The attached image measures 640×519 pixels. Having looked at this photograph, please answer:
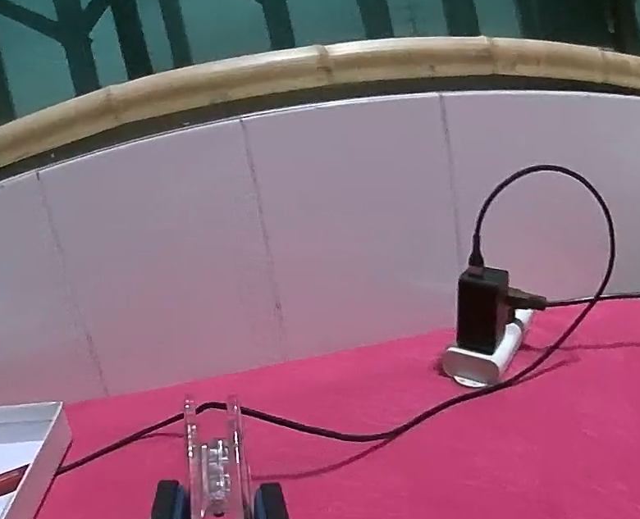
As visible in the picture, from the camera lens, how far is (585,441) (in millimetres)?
341

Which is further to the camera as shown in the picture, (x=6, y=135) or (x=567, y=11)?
(x=567, y=11)

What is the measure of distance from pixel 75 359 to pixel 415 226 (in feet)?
1.24

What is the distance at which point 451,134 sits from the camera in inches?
19.28

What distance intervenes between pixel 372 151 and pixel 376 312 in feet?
0.54

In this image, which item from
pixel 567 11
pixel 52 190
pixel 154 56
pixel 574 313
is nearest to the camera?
pixel 52 190

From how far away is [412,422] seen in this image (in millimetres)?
392

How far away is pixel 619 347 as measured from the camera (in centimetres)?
45.7

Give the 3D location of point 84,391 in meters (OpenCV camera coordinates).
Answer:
(-0.252, 0.137, 0.486)

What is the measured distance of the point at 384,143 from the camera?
481mm

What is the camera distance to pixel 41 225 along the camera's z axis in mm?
436

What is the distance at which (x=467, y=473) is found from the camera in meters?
0.33

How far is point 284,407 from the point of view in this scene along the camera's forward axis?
439 millimetres

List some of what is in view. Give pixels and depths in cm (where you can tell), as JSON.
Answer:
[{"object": "red bench", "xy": [552, 507], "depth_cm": 28.6}, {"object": "tray", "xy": [52, 446], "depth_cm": 36.2}, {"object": "small clear acrylic stand", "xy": [217, 483]}]

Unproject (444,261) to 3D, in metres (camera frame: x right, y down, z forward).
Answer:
(0.131, -0.001, 0.522)

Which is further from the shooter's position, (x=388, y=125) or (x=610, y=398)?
(x=388, y=125)

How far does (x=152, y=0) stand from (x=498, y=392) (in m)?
0.63

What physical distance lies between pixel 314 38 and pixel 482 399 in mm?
510
